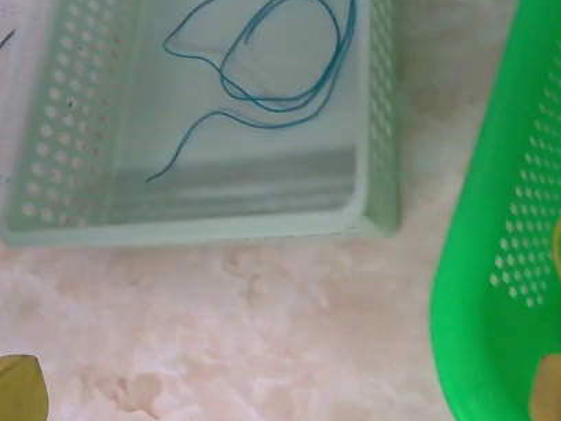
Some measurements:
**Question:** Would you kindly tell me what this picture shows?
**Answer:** It shows a pale green plastic basket with a blue cord inside, next to part of a bright green basket on a light surface.

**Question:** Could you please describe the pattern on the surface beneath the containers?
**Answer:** It has a mottled, marble-like pattern in cream and pale pinkish-beige tones.

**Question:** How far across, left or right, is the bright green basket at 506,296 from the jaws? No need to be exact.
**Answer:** Right 3 in.

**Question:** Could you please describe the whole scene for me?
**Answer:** A pale green plastic basket with perforated sides sits on a light, marbled surface, and a thin blue cord lies loosely coiled inside it. Part of a bright green basket with small holes is visible on the right. Yellowish tips, probably belonging to the gripper, show at the lower left and lower right edges.

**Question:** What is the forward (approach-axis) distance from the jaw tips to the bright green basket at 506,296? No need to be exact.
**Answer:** 4 in.

